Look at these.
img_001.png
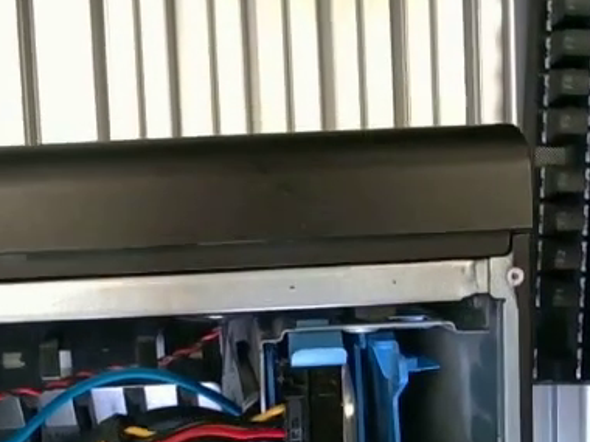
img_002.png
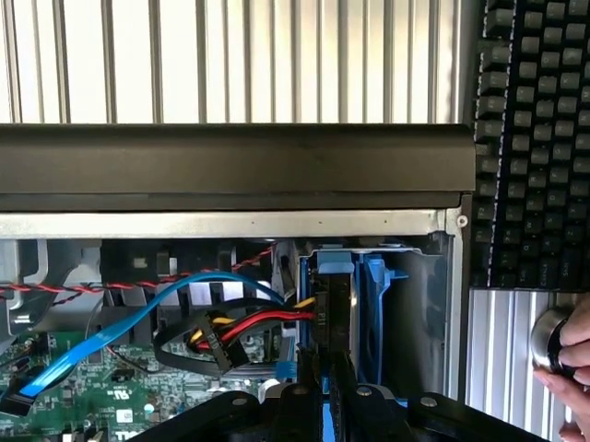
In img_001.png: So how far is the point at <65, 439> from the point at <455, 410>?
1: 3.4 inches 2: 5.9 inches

2

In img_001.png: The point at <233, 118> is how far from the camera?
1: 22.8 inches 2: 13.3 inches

2

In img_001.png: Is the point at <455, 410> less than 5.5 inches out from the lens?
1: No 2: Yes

1

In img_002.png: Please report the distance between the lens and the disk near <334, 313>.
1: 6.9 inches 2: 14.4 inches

1

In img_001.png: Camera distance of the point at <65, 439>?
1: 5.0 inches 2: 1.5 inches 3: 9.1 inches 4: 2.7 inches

3

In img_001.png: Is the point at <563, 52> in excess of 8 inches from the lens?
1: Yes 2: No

1

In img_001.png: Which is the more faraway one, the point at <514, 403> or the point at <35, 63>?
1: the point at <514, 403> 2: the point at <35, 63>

2

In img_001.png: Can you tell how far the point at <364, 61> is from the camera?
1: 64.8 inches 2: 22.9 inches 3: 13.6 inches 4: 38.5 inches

3

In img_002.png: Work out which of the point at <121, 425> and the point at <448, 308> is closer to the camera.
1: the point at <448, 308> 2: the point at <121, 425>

1

